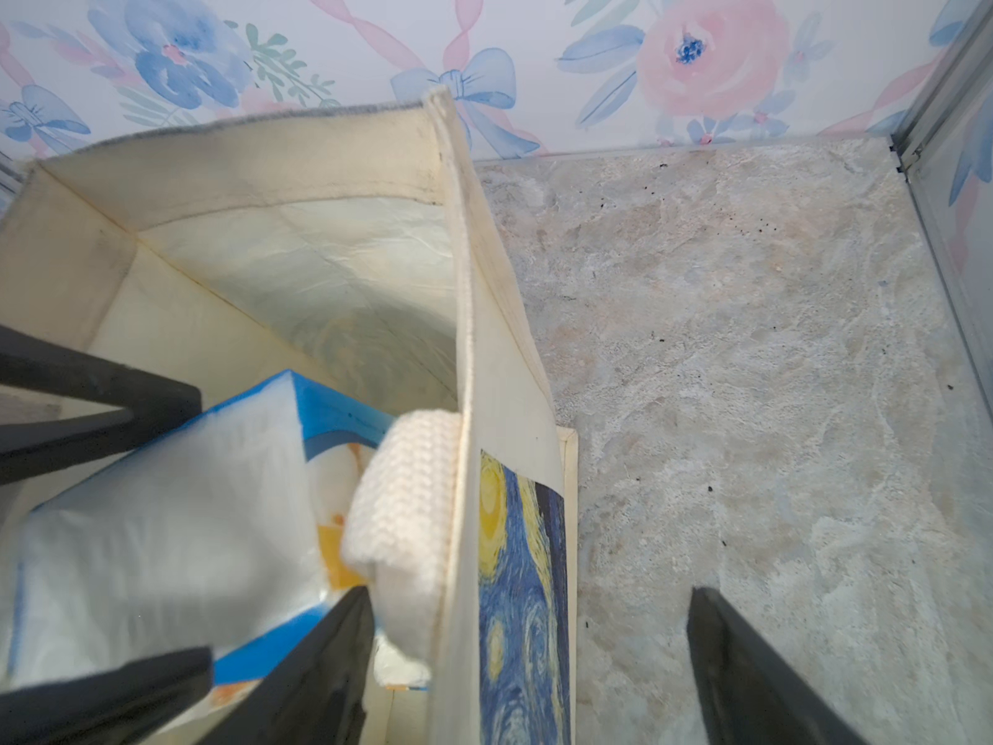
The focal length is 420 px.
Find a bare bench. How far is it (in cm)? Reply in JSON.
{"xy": [775, 387], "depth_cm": 36.8}
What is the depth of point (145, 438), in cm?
12.3
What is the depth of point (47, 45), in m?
0.46
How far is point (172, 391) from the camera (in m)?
0.12
